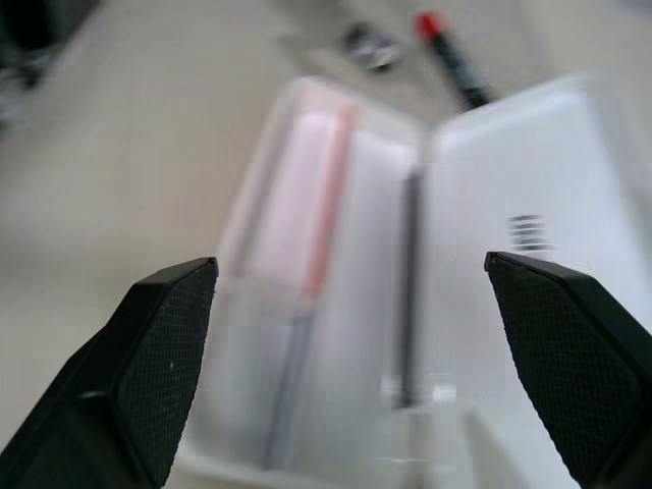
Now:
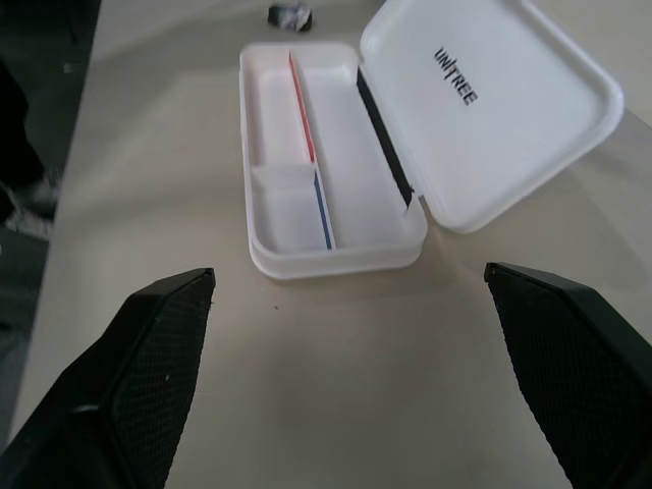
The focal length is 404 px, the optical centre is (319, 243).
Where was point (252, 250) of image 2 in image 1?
hidden
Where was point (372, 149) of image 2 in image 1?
[385, 294]
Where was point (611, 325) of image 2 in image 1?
on the gripper
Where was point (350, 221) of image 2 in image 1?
[314, 401]
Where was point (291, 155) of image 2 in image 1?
[284, 260]
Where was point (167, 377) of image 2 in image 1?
on the gripper
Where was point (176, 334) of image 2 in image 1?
on the gripper
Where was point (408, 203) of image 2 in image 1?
[395, 404]
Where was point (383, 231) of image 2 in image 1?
[348, 436]
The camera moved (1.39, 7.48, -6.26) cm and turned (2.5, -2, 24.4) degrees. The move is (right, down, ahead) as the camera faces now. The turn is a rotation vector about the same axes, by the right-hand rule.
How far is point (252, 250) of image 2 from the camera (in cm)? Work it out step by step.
Same point in image 1: hidden, so can't triangulate
Estimated depth ≈ 19.7 cm
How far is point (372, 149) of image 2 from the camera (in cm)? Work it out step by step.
Same point in image 1: (385, 294)
Lens distortion: small
With the camera's turn undone = (385, 294) rotated by (-2.5, 2, -24.4) degrees = (419, 277)
Parallax in y = 277 - 149 = 128 px
Pixels from centre = 277 - 243 = 34 px
Depth = (focal length · move down - pixels from centre · move ahead) / parallax = (404 · 7.48 - 34 · (-6.26)) / 128 = (3021.92 - (-212.84)) / 128 = 3234.76 / 128 = 25.3 cm
